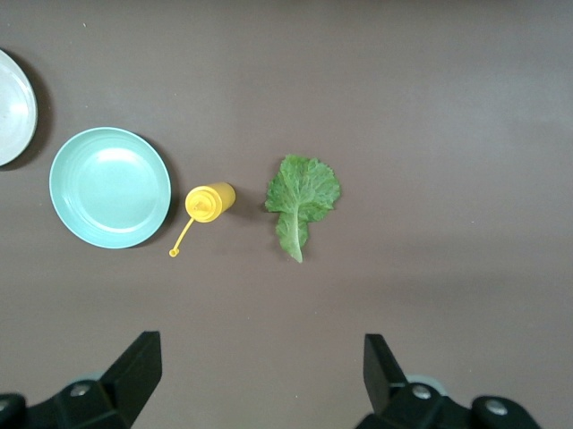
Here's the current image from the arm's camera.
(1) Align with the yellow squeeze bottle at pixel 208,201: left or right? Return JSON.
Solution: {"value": "left"}
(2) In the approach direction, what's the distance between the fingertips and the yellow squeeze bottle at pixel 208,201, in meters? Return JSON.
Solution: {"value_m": 0.282}
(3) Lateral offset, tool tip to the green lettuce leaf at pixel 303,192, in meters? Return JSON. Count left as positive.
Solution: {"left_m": -0.038}
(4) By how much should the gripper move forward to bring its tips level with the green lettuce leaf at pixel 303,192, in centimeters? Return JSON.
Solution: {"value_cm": 41.2}
